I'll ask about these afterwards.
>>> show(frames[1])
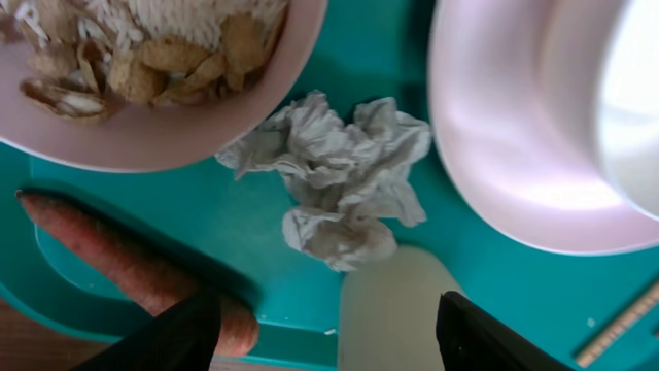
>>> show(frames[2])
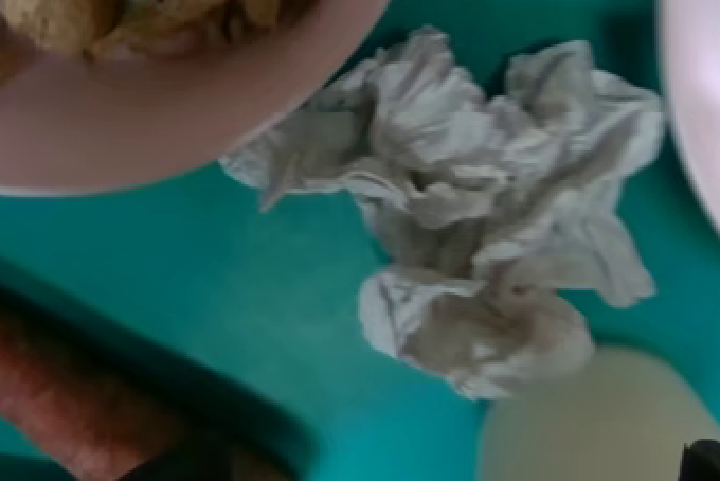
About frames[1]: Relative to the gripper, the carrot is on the left.
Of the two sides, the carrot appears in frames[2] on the left.
